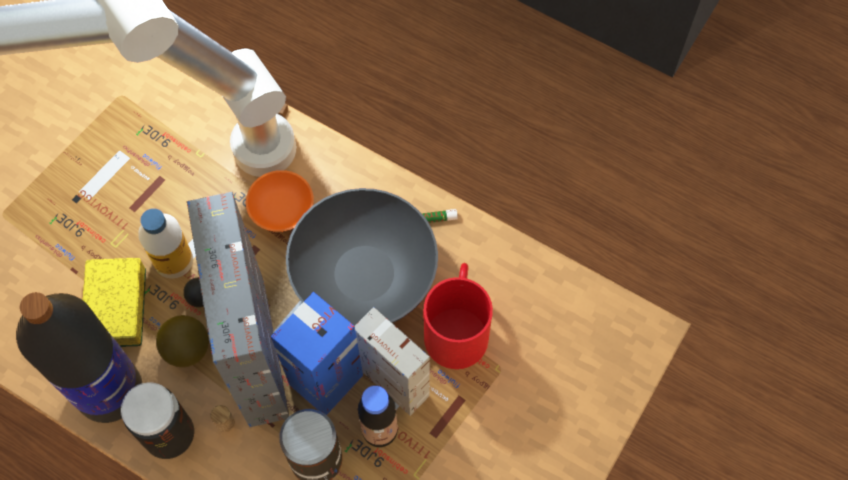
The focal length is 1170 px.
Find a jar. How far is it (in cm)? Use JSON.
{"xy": [157, 420], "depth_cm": 136.1}
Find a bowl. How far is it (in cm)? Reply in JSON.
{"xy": [278, 200], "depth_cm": 161.1}
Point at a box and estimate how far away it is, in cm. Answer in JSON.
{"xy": [393, 361], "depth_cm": 135.2}
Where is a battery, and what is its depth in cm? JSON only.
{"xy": [441, 216], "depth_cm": 159.1}
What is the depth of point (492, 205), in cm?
255.6
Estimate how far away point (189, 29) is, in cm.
131.0
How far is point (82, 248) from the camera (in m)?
1.588
